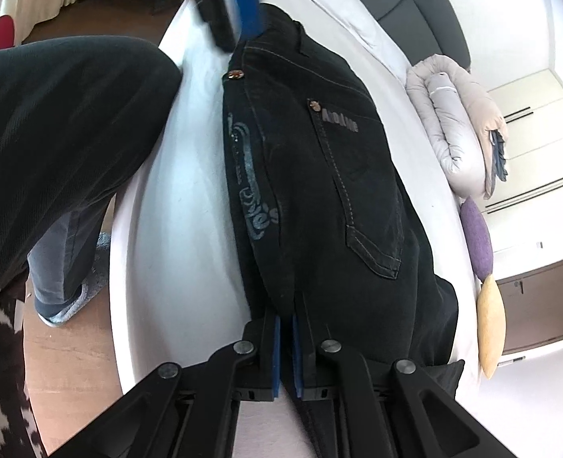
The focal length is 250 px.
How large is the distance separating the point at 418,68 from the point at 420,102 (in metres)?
0.324

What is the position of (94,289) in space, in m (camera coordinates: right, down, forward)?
(-0.445, 0.138, 0.453)

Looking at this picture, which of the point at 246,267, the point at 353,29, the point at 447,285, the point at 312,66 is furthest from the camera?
the point at 353,29

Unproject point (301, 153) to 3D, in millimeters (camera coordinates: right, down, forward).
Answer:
(10, -38, 121)

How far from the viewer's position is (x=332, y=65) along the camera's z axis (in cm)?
16.1

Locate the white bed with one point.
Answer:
(184, 197)

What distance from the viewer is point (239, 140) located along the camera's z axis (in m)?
0.113

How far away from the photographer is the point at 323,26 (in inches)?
19.21

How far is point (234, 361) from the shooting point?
6.4cm

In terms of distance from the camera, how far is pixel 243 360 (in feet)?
0.216

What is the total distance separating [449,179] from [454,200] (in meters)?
0.100

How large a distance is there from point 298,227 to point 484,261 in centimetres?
114.5

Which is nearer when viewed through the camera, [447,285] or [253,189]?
[253,189]

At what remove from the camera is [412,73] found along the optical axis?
1.074 meters

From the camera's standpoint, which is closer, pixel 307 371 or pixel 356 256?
pixel 307 371

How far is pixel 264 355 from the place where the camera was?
0.231 ft

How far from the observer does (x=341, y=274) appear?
4.86 inches

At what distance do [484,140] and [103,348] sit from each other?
1635mm
